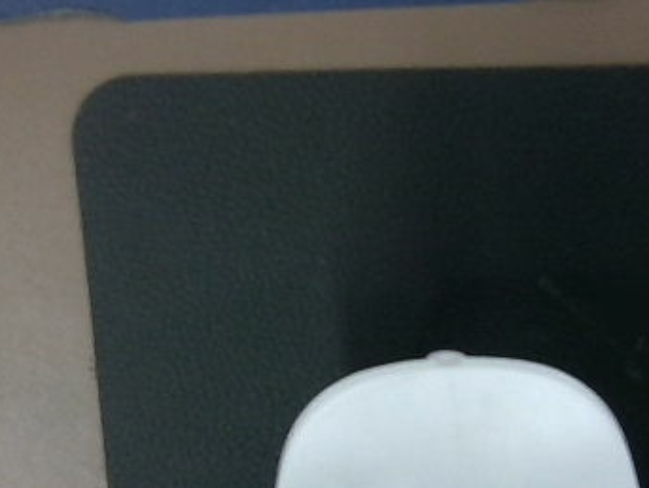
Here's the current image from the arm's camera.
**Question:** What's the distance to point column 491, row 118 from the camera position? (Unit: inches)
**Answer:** 6.1 inches

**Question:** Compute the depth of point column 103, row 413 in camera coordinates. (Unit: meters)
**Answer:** 0.168 meters

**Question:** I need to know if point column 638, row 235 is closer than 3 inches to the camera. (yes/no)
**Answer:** no

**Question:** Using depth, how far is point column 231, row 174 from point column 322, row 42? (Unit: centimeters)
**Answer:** 2.8 centimeters

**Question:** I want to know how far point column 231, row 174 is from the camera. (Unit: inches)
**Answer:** 6.3 inches

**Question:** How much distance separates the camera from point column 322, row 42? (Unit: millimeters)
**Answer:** 155 millimeters

